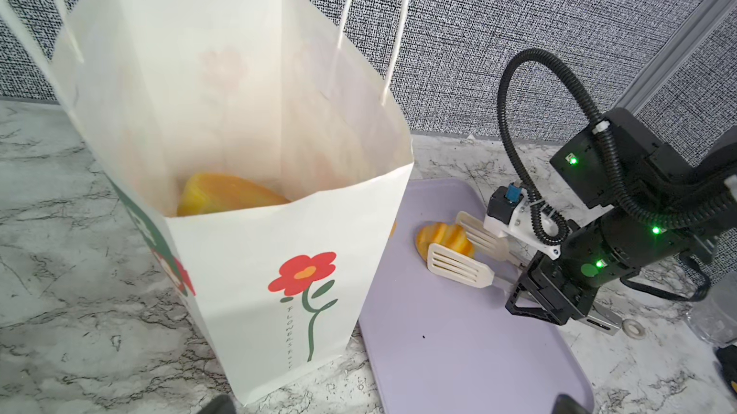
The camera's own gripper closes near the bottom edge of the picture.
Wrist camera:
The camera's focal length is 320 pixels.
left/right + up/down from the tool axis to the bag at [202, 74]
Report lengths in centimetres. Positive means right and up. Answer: (-14.8, 7.6)
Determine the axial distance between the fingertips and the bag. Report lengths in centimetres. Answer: 22.0
